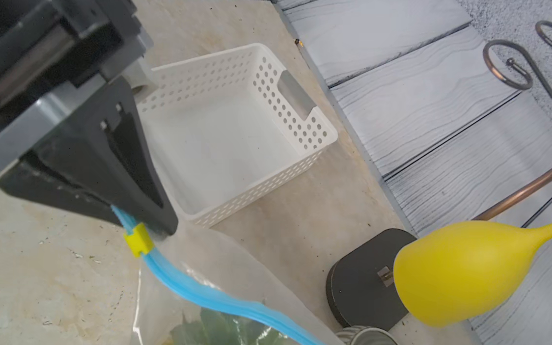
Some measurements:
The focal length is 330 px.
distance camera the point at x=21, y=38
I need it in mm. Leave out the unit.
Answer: 115
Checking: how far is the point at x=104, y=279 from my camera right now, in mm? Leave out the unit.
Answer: 377
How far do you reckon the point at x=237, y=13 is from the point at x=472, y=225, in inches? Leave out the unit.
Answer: 24.0
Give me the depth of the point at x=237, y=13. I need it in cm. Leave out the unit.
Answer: 71.9
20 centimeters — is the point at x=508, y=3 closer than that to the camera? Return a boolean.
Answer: False
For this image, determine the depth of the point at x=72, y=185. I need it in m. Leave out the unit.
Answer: 0.141
